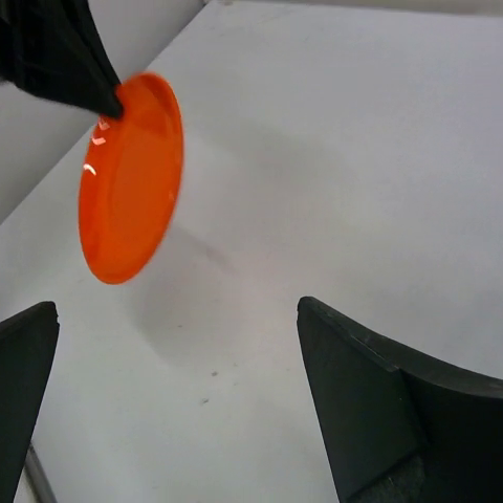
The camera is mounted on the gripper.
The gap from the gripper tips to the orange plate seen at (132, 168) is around 18.7cm.
